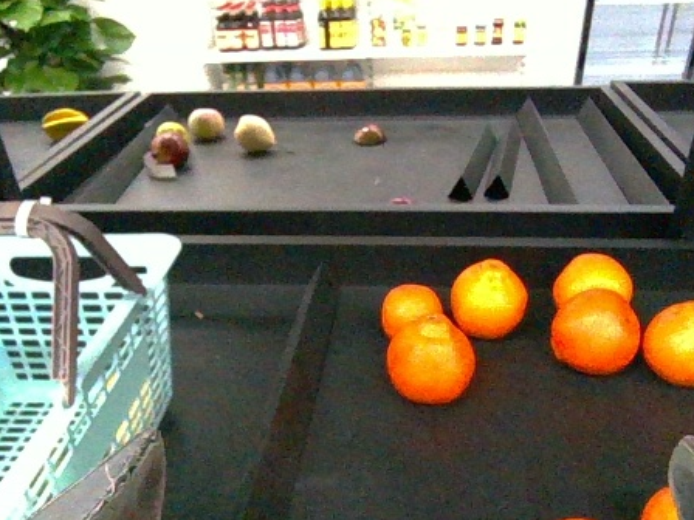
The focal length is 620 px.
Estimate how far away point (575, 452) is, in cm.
63.3
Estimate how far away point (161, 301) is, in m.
0.64
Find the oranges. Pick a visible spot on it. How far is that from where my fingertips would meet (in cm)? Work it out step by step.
Where the fingertips would meet: pixel (414, 455), depth ≈ 10.0 cm
Oranges: pixel (491, 297), depth ≈ 76.7 cm
Forward = object depth - fingertip depth = 76.7 - 10.0 = 66.7 cm
Right of the fingertips ≈ 14.8 cm
Down from the fingertips ≈ -4.6 cm
Straight-line distance = √(forward² + right² + down²) = √(66.7² + 14.8² + (-4.6)²) = 68.5 cm
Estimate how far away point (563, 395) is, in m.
0.70
